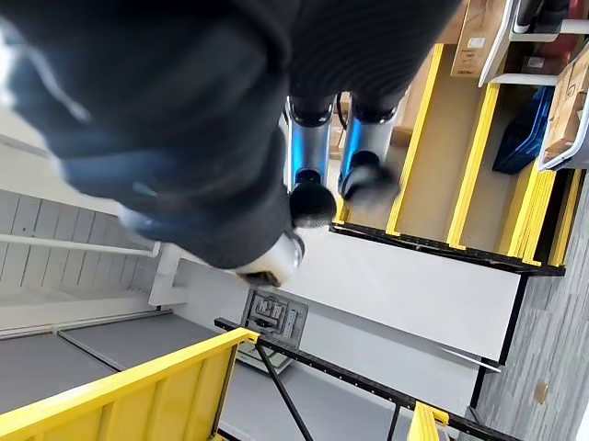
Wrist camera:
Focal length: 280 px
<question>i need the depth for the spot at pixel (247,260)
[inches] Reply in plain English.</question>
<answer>The depth of the spot at pixel (247,260) is 3.9 in.</answer>
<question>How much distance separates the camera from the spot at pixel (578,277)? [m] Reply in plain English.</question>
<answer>The spot at pixel (578,277) appears at a camera distance of 1.303 m.</answer>
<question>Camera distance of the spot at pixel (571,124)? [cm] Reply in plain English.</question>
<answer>The z-distance from the camera to the spot at pixel (571,124) is 106.2 cm.</answer>
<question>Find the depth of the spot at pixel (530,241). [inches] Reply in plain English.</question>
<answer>The z-distance from the camera to the spot at pixel (530,241) is 55.4 in.</answer>
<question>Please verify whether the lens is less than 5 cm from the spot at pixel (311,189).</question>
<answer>no</answer>
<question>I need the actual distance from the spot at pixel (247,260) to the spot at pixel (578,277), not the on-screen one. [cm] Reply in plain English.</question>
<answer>The vector from the spot at pixel (247,260) to the spot at pixel (578,277) has a length of 188.1 cm.</answer>
